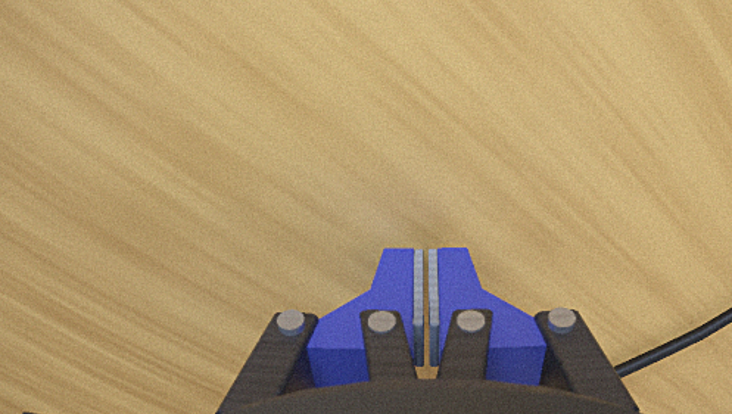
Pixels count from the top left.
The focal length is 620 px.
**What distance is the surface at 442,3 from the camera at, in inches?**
3.7 inches or so.

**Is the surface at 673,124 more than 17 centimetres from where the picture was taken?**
no

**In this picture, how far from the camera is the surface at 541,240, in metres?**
It's 0.128 metres away.

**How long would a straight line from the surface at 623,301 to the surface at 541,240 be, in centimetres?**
About 3.6 centimetres, straight-line.

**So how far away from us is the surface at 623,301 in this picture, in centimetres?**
It's about 14.5 centimetres away.

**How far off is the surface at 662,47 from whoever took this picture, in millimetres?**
Close to 105 millimetres.

